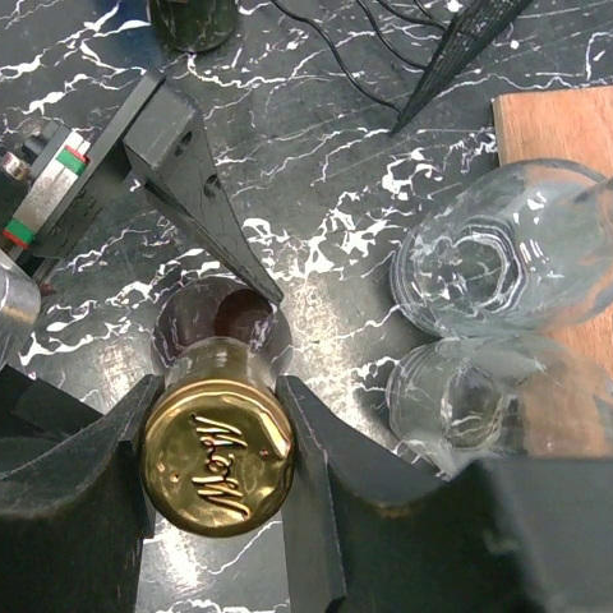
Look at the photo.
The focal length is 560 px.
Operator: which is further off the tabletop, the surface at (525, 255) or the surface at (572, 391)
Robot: surface at (572, 391)
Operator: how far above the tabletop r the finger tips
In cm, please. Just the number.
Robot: 27.2
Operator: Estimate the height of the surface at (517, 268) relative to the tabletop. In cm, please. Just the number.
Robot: 14.7
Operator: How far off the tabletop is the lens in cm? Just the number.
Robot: 42.2
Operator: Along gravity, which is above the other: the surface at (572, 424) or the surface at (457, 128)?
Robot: surface at (572, 424)
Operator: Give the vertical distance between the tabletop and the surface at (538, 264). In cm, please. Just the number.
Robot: 15.6
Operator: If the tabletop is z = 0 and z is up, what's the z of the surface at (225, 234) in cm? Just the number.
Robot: 22.0
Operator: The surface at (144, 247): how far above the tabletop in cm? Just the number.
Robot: 0.0
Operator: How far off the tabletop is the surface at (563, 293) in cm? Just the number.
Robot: 15.3
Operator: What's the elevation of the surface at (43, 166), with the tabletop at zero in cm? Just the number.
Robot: 27.9
